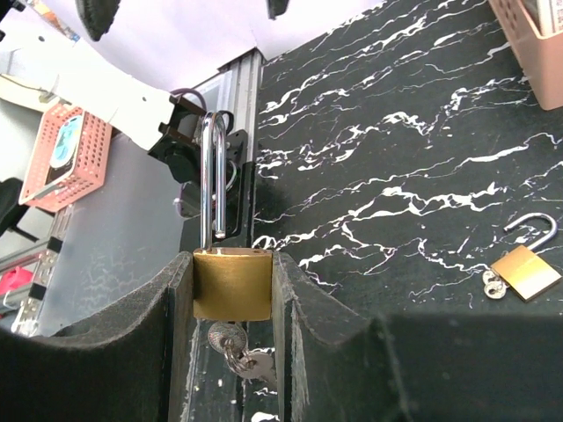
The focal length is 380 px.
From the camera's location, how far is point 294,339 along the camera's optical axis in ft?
0.256

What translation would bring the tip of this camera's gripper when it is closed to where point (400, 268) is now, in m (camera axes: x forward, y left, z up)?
(0.233, -0.135, -0.037)

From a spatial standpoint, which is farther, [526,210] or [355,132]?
[355,132]

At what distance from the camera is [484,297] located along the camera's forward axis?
1.086 ft

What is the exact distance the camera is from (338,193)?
465 millimetres

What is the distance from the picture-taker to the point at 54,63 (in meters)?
0.398

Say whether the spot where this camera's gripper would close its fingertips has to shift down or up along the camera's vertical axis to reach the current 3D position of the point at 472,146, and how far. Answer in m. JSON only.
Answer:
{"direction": "up", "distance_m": 0.085}

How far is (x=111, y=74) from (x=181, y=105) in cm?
9.0

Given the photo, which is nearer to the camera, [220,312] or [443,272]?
[220,312]

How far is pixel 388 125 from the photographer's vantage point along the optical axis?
18.80 inches

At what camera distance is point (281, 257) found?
0.135 metres

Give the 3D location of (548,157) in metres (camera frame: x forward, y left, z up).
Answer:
(0.361, -0.241, 0.048)

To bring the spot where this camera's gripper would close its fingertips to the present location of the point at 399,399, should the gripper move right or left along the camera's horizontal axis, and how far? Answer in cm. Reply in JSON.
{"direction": "right", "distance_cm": 2.9}

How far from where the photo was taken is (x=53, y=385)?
0.045 meters

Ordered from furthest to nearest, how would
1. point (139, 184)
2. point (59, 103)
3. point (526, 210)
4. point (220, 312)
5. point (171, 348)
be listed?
1. point (59, 103)
2. point (139, 184)
3. point (526, 210)
4. point (220, 312)
5. point (171, 348)

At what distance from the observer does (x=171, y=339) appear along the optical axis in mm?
95

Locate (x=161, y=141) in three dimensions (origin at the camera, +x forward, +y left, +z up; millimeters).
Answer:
(464, 149, 86)

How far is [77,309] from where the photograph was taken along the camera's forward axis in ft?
2.107

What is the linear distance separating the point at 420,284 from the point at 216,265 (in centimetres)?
27.5

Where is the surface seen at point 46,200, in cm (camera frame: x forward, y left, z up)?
(83.7, 54.3, 2.3)

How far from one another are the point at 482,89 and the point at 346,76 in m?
0.191

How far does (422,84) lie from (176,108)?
30.8 centimetres

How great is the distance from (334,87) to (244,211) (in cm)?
22.4

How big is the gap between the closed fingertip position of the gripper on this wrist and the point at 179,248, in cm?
44.9

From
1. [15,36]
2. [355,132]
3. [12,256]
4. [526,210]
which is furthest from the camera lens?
[12,256]

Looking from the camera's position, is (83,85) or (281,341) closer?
(281,341)

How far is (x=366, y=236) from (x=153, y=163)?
49.0cm
